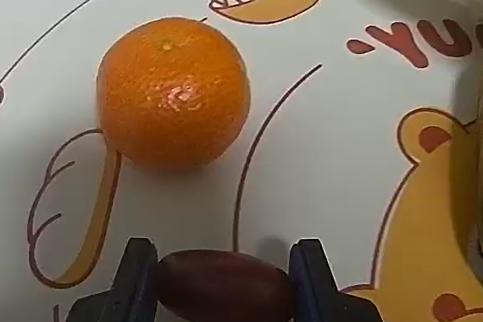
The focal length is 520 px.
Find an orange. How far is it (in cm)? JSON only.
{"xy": [174, 79], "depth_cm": 13.9}
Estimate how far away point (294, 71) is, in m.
0.187
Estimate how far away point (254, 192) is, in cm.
15.4
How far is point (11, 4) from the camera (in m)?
0.215
